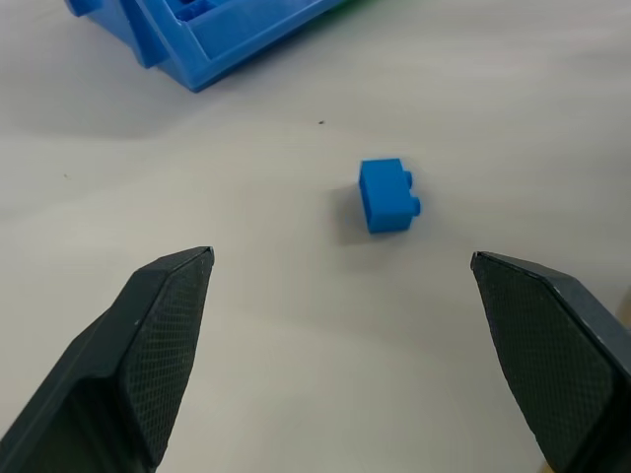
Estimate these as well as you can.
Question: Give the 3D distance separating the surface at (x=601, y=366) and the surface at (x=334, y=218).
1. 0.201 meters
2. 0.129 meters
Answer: 2. 0.129 meters

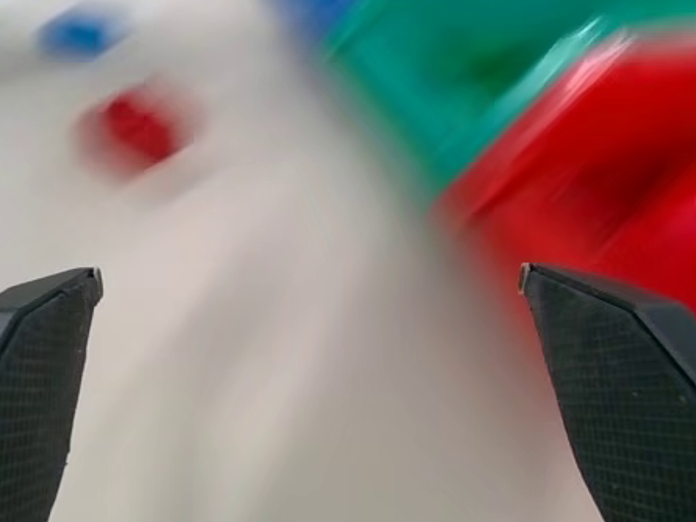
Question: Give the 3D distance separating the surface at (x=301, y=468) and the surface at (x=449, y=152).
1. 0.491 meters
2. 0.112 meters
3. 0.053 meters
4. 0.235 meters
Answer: 2. 0.112 meters

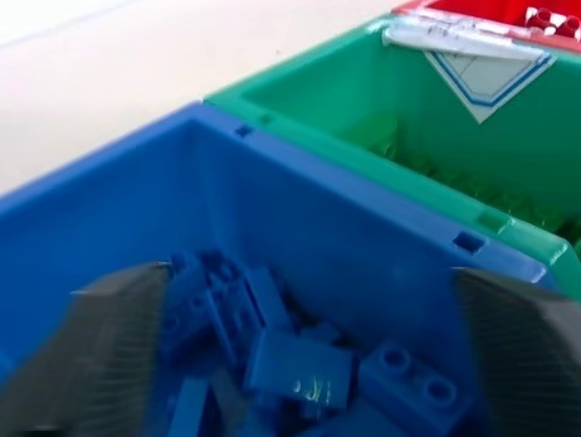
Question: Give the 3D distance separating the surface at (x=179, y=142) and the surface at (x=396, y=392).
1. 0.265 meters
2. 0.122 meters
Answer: 2. 0.122 meters

